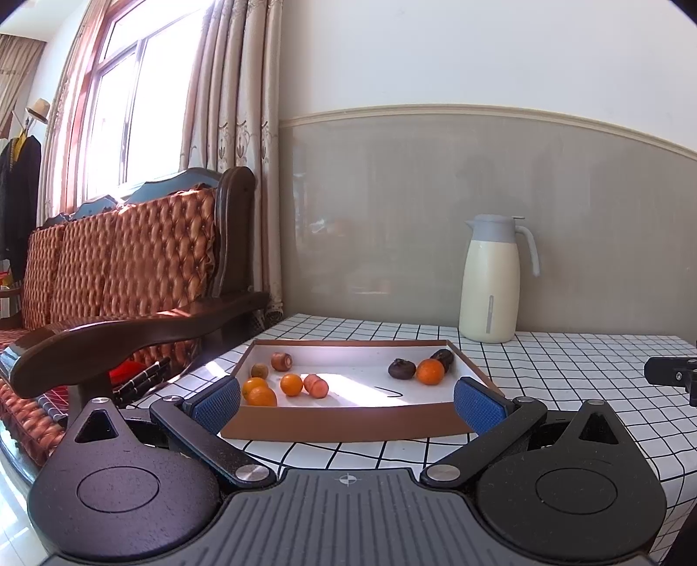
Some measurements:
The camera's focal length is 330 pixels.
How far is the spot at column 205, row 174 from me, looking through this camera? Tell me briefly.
Looks like 0.812 metres.
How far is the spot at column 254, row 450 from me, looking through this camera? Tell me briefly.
Looks like 0.313 metres.
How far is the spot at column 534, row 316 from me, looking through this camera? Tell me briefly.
Looks like 0.729 metres.
